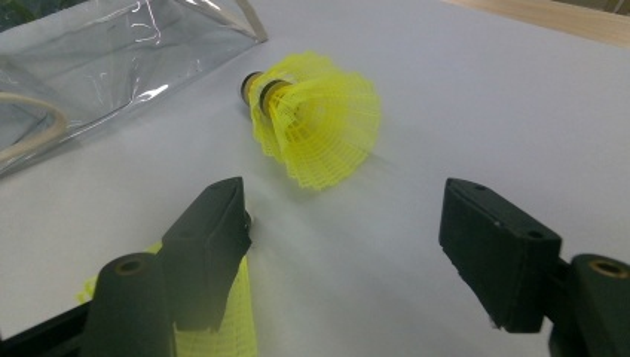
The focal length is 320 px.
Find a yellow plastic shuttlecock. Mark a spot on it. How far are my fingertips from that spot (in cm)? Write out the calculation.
Where the fingertips would meet: at (339, 202), depth ≈ 11.2 cm
Yellow plastic shuttlecock: at (314, 103), depth ≈ 20.4 cm
Forward = object depth - fingertip depth = 20.4 - 11.2 = 9.2 cm
Right of the fingertips ≈ -0.9 cm
Down from the fingertips ≈ -5.6 cm
Straight-line distance = √(forward² + right² + down²) = √(9.2² + (-0.9)² + (-5.6)²) = 10.8 cm
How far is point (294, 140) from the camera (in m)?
0.203
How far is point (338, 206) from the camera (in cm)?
17.9
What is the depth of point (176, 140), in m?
0.227
